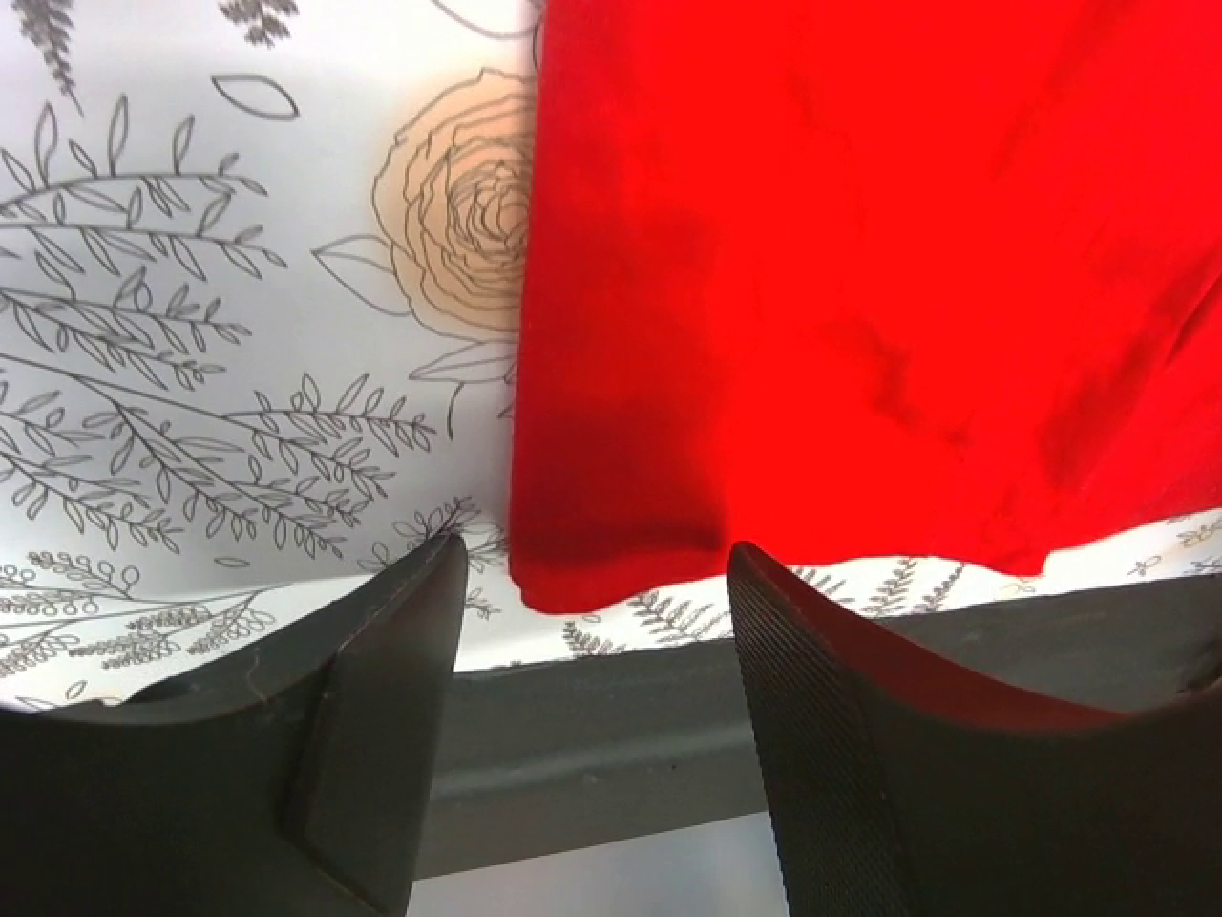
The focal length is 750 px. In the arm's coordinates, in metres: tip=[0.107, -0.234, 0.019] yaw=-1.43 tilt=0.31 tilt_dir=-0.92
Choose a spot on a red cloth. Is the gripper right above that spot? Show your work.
Red cloth: at (875, 258)
Going straight down, the gripper lands at: (582, 537)
Offset right in the image ≈ 0.051 m
Offset up in the image ≈ 0.054 m
Image right, in the arm's axes = (cos(yaw), sin(yaw)) = (cos(-1.43), sin(-1.43)) = (0.140, -0.990)
Image up, in the arm's axes = (-sin(yaw), cos(yaw)) = (0.990, 0.140)
Move = offset right × image right + offset up × image up = 0.051 × (0.140, -0.990) + 0.054 × (0.990, 0.140) = (0.061, -0.043) m
Target = tip + move = (0.107, -0.234) + (0.061, -0.043) = (0.168, -0.277) m
Distance to move = √(0.061² + (-0.043)²) = 0.075 m
Lined up (within 0.02 m)? 0.075 ≥ 0.02, so no
